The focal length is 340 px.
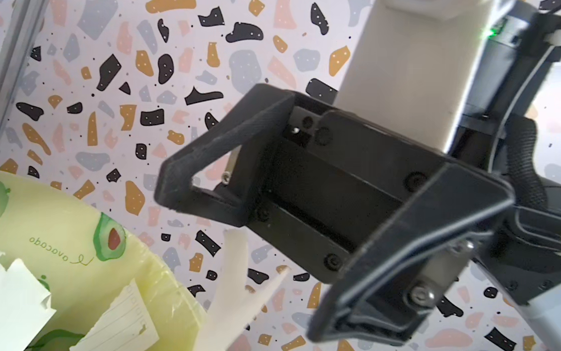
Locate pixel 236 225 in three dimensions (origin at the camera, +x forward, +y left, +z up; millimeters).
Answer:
(162, 22, -23)

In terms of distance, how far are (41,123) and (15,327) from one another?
0.42 m

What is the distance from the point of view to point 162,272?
0.25 meters

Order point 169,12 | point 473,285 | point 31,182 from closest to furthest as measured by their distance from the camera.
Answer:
point 31,182, point 169,12, point 473,285

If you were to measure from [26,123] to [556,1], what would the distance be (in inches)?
30.94

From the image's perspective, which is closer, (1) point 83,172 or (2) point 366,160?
(2) point 366,160

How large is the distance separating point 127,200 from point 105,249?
34.0 cm

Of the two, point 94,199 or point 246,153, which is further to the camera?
point 94,199

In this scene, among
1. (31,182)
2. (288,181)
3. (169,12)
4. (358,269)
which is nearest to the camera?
(358,269)

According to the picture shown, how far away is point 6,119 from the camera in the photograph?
49.9 cm

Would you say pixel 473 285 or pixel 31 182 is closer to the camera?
pixel 31 182

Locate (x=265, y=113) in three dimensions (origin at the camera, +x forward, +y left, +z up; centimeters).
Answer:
(14.3, 0.8, 2.3)

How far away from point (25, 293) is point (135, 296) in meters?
0.09

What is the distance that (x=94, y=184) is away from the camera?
54.8cm

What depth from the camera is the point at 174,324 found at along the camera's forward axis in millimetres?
235

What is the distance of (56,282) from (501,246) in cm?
31.1

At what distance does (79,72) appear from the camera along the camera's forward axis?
19.66 inches

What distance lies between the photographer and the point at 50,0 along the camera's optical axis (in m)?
0.47

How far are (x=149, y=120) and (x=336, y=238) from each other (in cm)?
46.3

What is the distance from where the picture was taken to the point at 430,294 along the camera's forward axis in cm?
12.4

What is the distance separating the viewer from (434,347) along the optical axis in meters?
0.68

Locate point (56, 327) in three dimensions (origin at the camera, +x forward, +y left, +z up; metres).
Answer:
(0.246, 0.191, -0.122)

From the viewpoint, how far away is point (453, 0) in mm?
121
